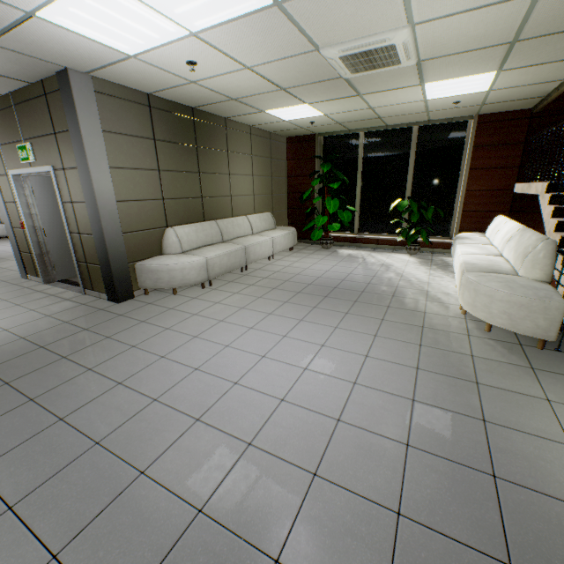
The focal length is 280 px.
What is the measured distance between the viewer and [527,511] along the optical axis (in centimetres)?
157

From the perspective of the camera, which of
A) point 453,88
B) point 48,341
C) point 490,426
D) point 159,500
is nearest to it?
point 159,500

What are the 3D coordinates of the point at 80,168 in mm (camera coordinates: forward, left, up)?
(4117, 2940, 1653)

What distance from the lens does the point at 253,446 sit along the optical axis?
6.59ft

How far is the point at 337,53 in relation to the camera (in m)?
3.31

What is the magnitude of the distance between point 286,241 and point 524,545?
6.99m

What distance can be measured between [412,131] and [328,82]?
4.14m

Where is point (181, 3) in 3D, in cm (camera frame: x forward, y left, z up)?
(245, 88, 242)

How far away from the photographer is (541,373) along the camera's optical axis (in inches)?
107

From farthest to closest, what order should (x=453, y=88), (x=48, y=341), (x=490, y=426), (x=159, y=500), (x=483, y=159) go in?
(x=483, y=159)
(x=453, y=88)
(x=48, y=341)
(x=490, y=426)
(x=159, y=500)

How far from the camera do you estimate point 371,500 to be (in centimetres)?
165

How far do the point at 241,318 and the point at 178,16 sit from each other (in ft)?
10.9

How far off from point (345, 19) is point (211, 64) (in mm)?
1799

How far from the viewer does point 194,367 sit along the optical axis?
9.62 feet

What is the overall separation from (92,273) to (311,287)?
384cm

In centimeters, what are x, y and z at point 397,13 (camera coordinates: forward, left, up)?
(267, -109, 254)

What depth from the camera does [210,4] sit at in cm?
248

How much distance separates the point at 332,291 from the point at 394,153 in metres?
5.10

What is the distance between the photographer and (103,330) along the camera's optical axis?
378 cm

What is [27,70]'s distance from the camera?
371 centimetres

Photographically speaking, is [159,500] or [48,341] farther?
[48,341]

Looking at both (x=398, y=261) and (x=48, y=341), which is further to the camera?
(x=398, y=261)
